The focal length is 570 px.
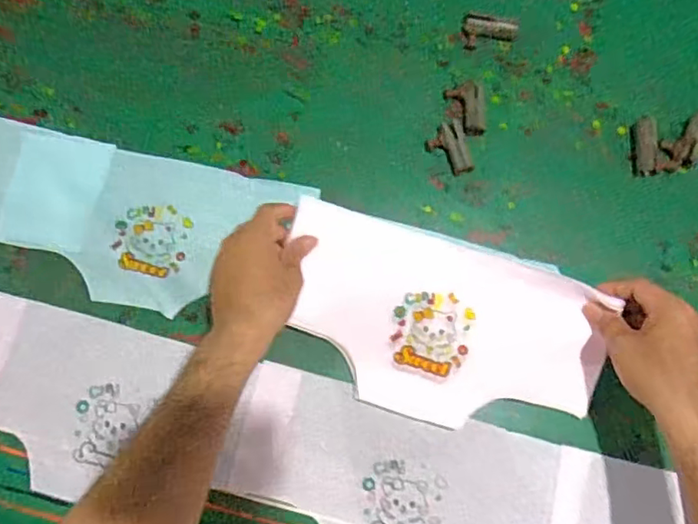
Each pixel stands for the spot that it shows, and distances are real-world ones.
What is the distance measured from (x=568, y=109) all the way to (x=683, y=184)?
0.463ft

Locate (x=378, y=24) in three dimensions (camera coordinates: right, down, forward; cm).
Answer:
(3.4, -27.1, 64.8)

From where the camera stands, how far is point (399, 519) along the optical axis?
1.753 feet

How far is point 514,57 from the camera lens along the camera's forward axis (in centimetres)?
62.7

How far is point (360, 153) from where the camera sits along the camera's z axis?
0.61 metres

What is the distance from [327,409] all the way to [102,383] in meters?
0.22

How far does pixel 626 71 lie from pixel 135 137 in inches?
21.24

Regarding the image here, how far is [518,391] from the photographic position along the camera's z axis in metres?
0.55

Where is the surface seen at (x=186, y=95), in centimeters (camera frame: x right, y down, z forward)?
(-18.0, -18.5, 63.5)

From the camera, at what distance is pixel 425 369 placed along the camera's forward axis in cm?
55.0

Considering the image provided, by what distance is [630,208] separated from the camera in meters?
0.59

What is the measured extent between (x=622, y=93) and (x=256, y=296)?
449mm

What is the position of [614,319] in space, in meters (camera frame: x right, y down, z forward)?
(0.242, 0.052, 0.515)

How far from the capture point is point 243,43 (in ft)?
2.12

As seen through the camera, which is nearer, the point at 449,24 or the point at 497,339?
the point at 497,339

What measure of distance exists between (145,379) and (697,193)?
0.59 meters

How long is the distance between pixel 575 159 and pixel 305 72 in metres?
0.31

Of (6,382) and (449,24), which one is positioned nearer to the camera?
(6,382)

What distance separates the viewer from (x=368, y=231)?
57.5cm

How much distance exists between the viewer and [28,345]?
1.853ft
